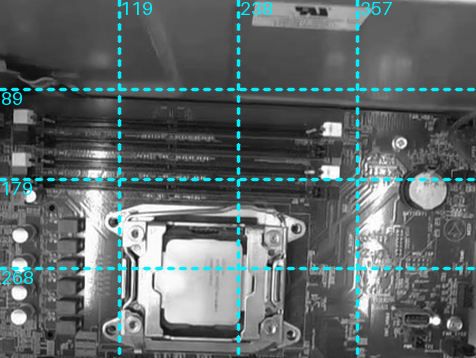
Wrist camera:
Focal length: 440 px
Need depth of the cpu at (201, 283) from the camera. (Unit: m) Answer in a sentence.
In camera coordinates, the cpu at (201, 283) has a depth of 0.225 m.
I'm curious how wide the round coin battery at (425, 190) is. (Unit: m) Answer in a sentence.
The physical width of the round coin battery at (425, 190) comes out to 0.024 m.
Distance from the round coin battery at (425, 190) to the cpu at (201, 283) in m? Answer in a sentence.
The straight-line distance between the cpu at (201, 283) and the round coin battery at (425, 190) is 0.125 m.
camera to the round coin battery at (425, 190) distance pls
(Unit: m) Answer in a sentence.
From the viewpoint of this photo, the round coin battery at (425, 190) is 0.229 m away.
